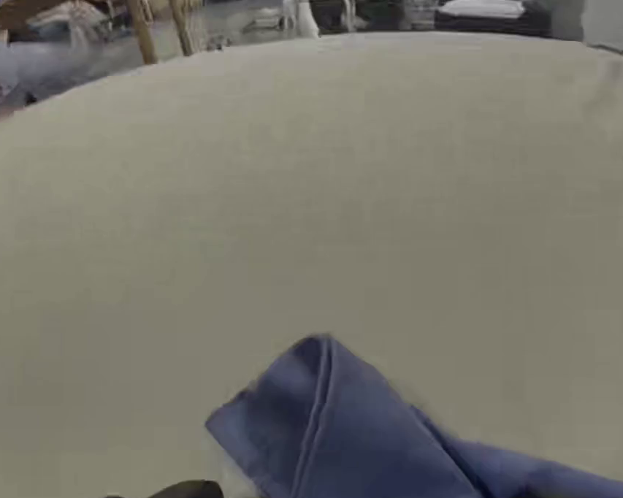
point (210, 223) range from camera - 19 cm
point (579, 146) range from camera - 23 cm
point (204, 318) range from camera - 14 cm
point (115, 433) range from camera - 11 cm
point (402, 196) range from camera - 19 cm
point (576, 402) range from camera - 10 cm
